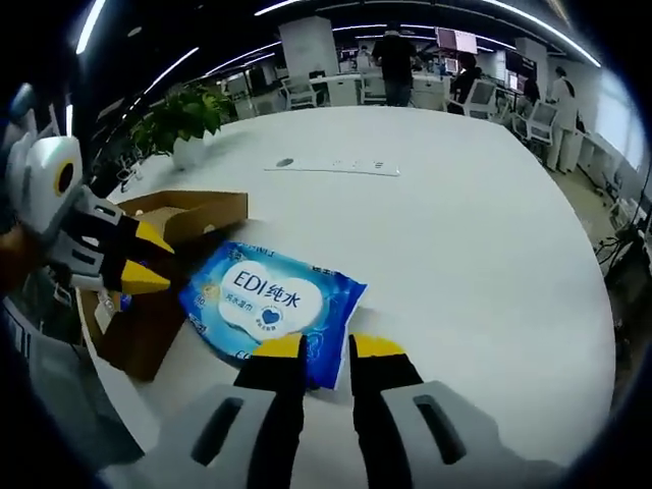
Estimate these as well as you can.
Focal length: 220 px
Is the open cardboard box located at (153, 245) or the spot at (417, 205) the nearer one? Answer: open cardboard box located at (153, 245)
How far away does the spot at (425, 103) sit from the point where this was shot (cm)? Roughly is fine. Number only. Answer: 216
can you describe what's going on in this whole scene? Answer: a gripper is reaching over a white table towards a blue packet, with a cardboard box and another gripper off to the left. behind the table there's an office with chairs, desks and a few people, plus a leafy green plant near the table's far left side.
Distance, the spot at (417, 205) to the spot at (369, 125) (cm)? Roughly is fine. Number only. Answer: 41
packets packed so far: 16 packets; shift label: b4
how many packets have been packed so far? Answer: 16 packets
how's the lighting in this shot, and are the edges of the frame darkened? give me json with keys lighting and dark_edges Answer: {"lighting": "mixed, with a bright tabletop and a dark ceiling with strip lights", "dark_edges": true}
The open cardboard box located at (153, 245) is how far from the spot at (201, 285) (cm)? Roughly is fine. Number only. Answer: 7
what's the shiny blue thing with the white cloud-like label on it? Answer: it's a soft plastic packet that looks like a pack of wet wipes.
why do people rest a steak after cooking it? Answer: resting lets the juices settle back into the meat so less runs out when you cut it.
